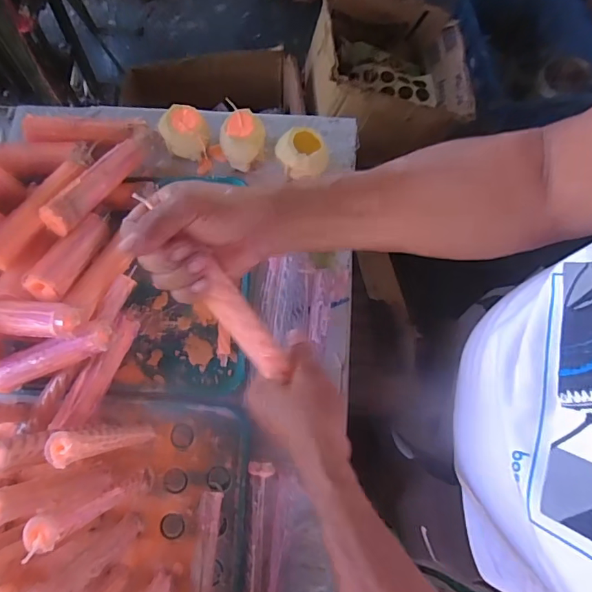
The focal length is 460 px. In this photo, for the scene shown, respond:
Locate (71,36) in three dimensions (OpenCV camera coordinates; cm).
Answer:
(-66.9, -77.5, 129.3)

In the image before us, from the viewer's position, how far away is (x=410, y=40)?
1193 millimetres

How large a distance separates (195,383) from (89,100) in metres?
1.318

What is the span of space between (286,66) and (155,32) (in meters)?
0.845

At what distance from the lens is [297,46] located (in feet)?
5.477

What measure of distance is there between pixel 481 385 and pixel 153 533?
0.508 metres

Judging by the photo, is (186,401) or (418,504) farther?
(186,401)

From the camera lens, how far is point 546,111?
4.393 feet

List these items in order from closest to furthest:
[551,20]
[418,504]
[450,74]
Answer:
[418,504]
[450,74]
[551,20]

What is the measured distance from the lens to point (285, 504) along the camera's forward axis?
2.102ft

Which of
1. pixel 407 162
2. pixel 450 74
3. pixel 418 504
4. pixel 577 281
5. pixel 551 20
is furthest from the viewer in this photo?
pixel 551 20

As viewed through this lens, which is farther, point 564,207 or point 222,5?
point 222,5

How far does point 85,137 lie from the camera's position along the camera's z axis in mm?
743

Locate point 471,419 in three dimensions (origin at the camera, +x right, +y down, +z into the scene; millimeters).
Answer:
(127, 91, 357)

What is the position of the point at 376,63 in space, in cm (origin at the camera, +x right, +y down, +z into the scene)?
(19.9, -59.1, 118.6)

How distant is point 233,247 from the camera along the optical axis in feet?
1.219

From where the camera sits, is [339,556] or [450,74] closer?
[339,556]

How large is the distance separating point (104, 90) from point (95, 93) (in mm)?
51

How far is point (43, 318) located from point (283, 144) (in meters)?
0.431

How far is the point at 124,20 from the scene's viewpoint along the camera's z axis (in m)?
1.638

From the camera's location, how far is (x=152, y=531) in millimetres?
625

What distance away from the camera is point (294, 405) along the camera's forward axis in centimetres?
40.9

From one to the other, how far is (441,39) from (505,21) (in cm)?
46.4
